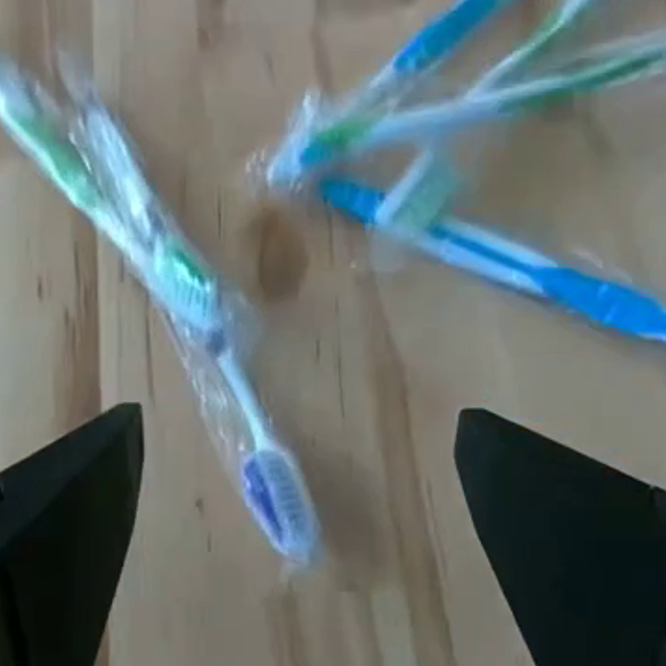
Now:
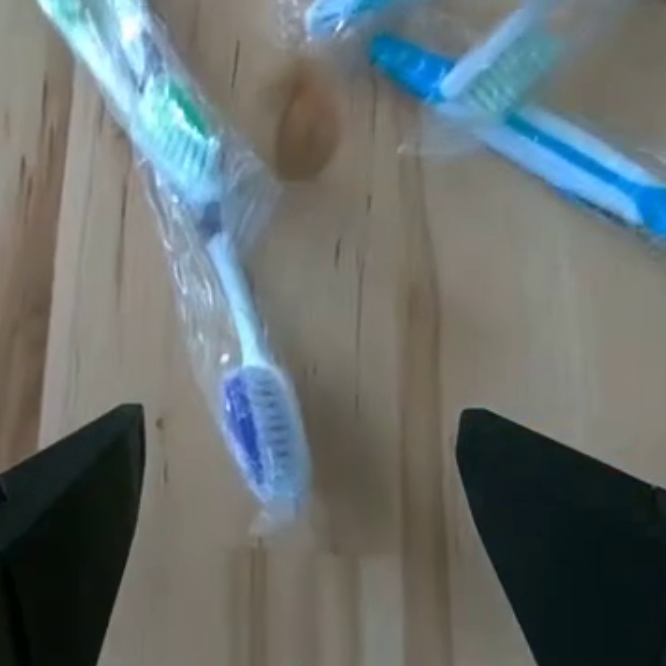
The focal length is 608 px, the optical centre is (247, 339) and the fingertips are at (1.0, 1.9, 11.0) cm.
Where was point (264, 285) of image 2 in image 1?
[265, 386]
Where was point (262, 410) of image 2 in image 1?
[275, 483]
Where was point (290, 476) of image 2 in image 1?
[303, 532]
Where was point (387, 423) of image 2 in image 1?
[376, 484]
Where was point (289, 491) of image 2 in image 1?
[303, 543]
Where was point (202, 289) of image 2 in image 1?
[218, 395]
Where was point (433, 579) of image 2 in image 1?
[431, 603]
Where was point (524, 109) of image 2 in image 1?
[445, 221]
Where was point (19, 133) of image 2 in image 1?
[60, 292]
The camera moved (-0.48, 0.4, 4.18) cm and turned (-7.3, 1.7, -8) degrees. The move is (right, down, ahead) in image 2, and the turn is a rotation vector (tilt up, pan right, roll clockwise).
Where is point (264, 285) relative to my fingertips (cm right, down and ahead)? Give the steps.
Match in image 1: (265, 386)
Lens distortion: small
With the camera's turn undone = (265, 386) rotated by (7.3, -1.7, 8) degrees = (246, 309)
Shift in y = 309 - 285 = 24 px
Pixels from centre = 309 - 339 = -30 px
Depth = (focal length × move down - pixels from centre × move ahead) / shift = (608 × 0.4 - (-30) × 4.18) / 24 = (243.2 - (-125.4)) / 24 = 368.6 / 24 = 15.4 cm
Right of the camera = (x - centre x) × depth / focal length = (264 - 247) × 15.4 / 608 = 0.4 cm
Down from the camera = (y - centre y) × depth / focal length = (285 - 339) × 15.4 / 608 = -1.4 cm
Offset = (right, down, depth) - fingertips = (0.4, -1.4, 15.4) - (1.0, 1.9, 11.0) = (-0.6, -3.3, 4.4) cm
If I closed now, would that point be between the fingertips? no
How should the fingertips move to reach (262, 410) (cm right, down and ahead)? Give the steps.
Match in image 1: (275, 483)
Lens distortion: small
With the camera's turn undone = (275, 483) rotated by (7.3, -1.7, 8) degrees = (242, 405)
Shift in x = 242 - 262 = -20 px
Pixels from centre = 242 - 247 = -5 px
Depth = (focal length × move right - pixels from centre × move ahead) / shift = (608 × (-0.48) - (-5) × 4.18) / (-20) = (-291.84 - (-20.9)) / (-20) = -270.94 / (-20) = 13.5 cm
Right of the camera = (x - centre x) × depth / focal length = (262 - 247) × 13.5 / 608 = 0.3 cm
Down from the camera = (y - centre y) × depth / focal length = (410 - 339) × 13.5 / 608 = 1.6 cm
Offset = (right, down, depth) - fingertips = (0.3, 1.6, 13.5) - (1.0, 1.9, 11.0) = (-0.7, -0.3, 2.5) cm
If I closed now, would that point be between the fingertips? no
